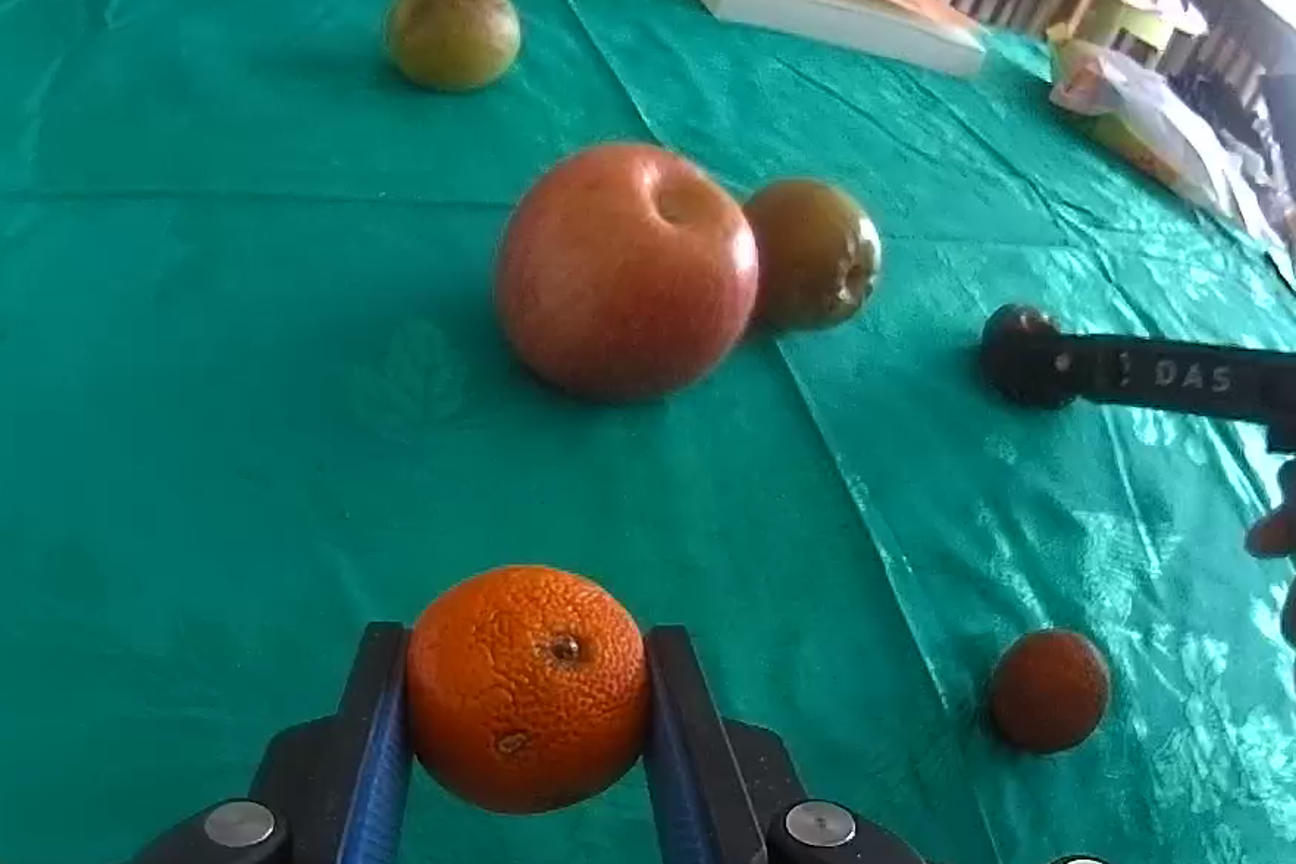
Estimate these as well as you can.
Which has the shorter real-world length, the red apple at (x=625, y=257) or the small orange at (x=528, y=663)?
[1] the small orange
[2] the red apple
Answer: 1
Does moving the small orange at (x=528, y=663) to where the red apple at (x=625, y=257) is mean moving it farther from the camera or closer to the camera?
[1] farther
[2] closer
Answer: 1
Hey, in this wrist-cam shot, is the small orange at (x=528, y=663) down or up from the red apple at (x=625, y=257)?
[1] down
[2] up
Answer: 1
